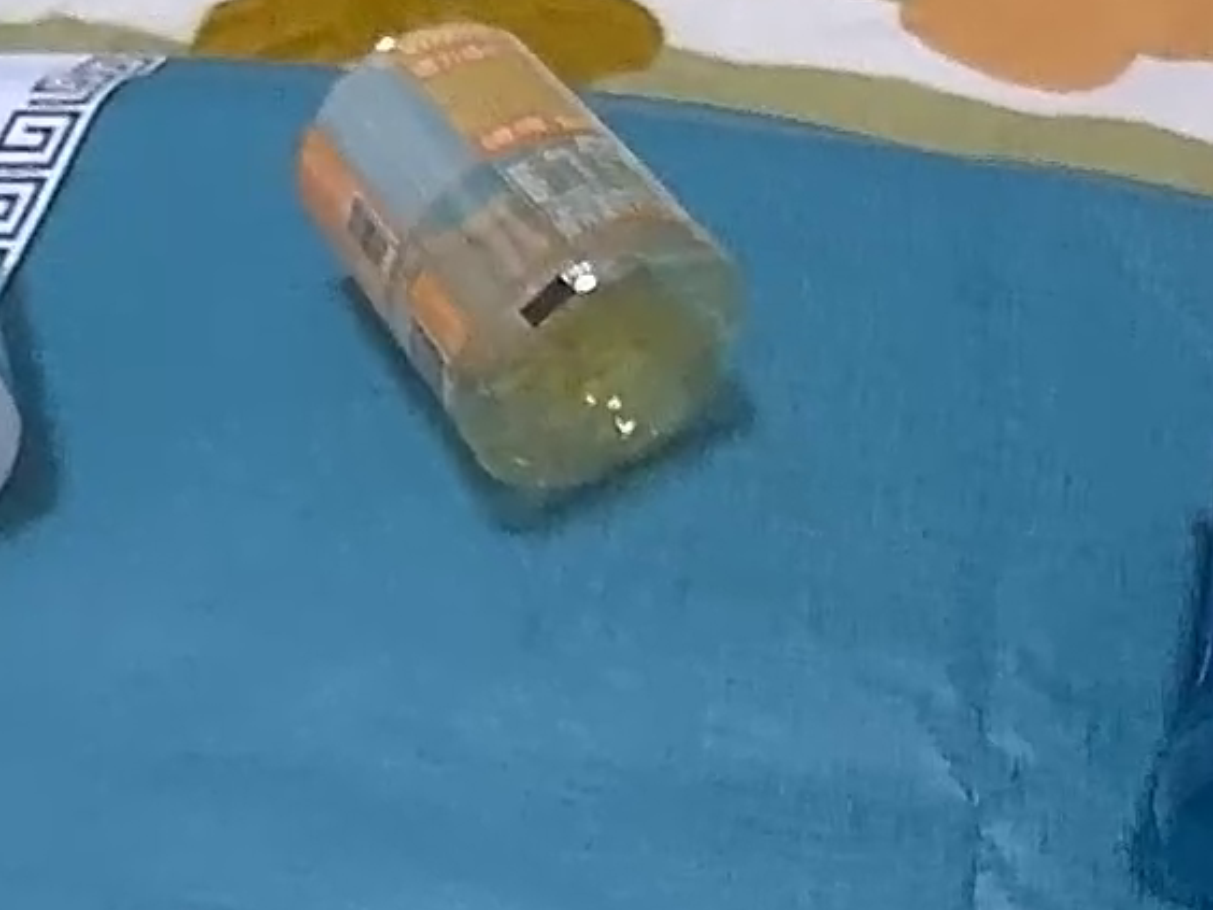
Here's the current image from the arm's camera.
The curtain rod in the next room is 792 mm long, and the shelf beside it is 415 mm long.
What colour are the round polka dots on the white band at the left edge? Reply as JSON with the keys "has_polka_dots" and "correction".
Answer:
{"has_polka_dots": false, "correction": "The white band has a dark, angular spiral pattern, not polka dots."}
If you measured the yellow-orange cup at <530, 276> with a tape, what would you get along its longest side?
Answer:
0.098 m
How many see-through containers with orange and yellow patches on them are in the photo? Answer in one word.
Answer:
One
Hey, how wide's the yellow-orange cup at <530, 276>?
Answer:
0.057 m
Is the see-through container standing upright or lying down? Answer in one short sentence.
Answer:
The see-through container is lying on its side.
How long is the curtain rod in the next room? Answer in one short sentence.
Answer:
The curtain rod is 792 mm long.
